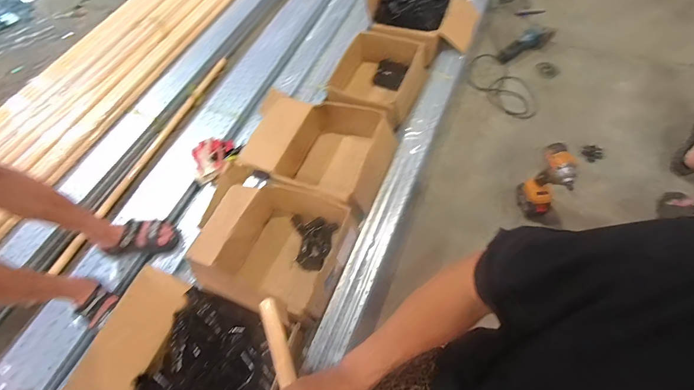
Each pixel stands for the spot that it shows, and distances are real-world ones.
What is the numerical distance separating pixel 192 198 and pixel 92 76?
3.469 feet

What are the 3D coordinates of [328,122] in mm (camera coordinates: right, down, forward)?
(-68, -266, 1223)

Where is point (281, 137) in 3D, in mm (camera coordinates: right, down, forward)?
(-211, -188, 1078)

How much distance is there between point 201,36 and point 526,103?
186.5 centimetres

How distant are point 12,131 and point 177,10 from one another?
3.446 ft

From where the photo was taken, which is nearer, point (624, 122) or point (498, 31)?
point (624, 122)

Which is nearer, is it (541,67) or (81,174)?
(81,174)

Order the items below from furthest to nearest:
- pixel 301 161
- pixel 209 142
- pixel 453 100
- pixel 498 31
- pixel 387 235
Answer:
pixel 498 31
pixel 453 100
pixel 209 142
pixel 301 161
pixel 387 235

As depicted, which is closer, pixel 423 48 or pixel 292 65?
pixel 423 48

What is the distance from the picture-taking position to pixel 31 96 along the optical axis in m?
1.44

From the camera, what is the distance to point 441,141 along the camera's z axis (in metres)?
1.29

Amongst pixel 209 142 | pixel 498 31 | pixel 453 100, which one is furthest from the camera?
pixel 498 31

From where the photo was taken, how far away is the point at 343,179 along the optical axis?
1015 mm

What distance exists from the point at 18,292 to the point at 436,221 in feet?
3.62

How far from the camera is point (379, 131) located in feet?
3.48

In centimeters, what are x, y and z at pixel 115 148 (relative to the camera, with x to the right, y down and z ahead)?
(-90.3, -18.2, 131.0)

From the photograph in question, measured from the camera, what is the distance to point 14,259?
1.02 metres

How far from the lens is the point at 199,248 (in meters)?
0.96

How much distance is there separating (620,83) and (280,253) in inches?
60.34

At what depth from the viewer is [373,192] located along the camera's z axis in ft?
3.33

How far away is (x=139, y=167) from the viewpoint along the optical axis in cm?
128.4

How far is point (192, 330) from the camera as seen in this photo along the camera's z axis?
80.3 centimetres

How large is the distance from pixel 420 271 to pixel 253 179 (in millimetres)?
617
